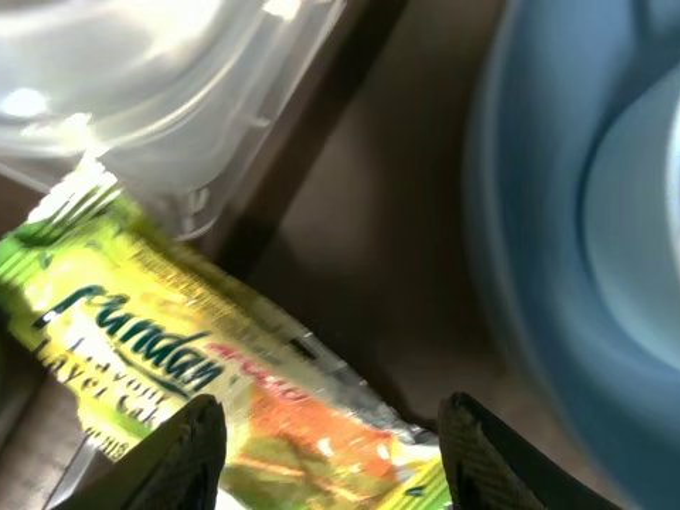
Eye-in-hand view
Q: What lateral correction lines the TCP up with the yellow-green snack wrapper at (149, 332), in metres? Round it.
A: left by 0.04 m
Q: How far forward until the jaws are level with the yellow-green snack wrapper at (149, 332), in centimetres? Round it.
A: ~1 cm
